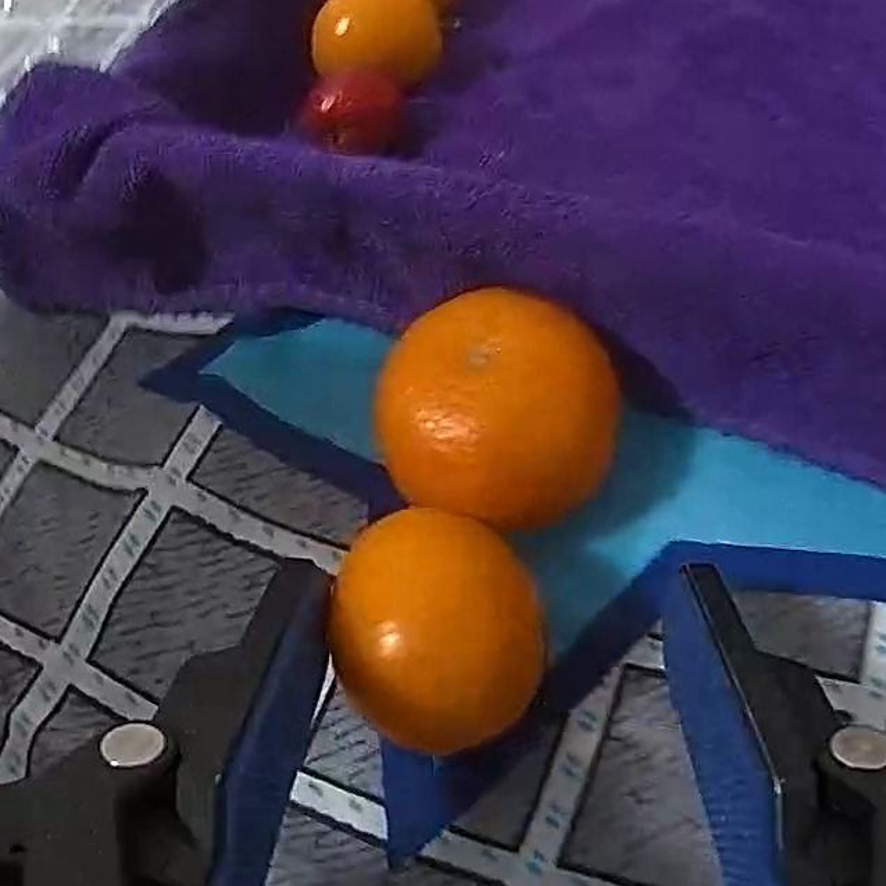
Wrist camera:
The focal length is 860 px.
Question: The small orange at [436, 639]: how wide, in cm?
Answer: About 2.9 centimetres, judging by the image.

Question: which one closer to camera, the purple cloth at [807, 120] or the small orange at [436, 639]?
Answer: That's the small orange.

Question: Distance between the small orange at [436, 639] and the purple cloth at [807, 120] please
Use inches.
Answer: Around 6.0 inches, point to point.

